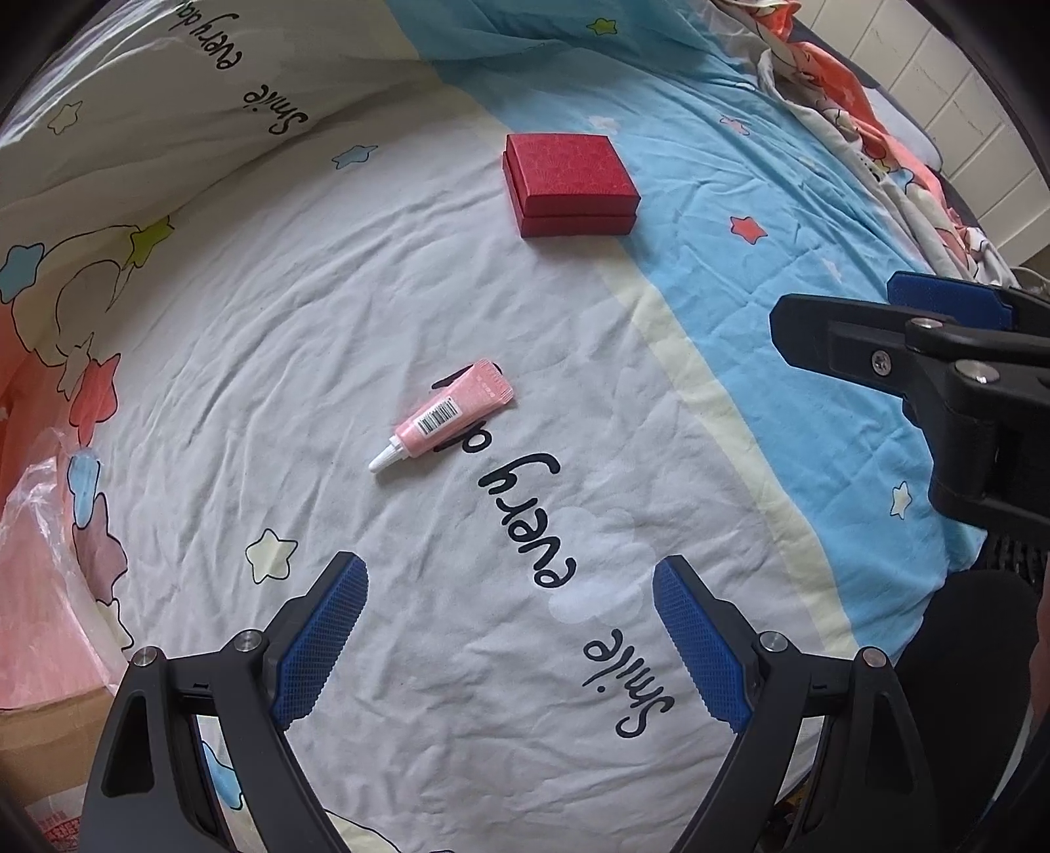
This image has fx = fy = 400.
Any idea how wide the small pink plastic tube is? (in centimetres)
Roughly 1.9 cm
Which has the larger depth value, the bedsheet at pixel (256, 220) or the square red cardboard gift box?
The bedsheet
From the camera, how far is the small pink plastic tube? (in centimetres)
Roughly 18.9 cm
